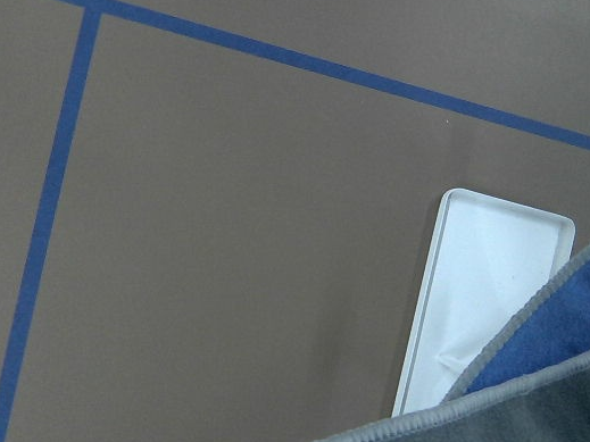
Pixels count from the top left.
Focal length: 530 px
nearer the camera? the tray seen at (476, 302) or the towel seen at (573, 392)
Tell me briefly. The towel, by the look of it.
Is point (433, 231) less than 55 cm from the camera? yes
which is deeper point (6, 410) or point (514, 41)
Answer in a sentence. I'd go with point (514, 41).
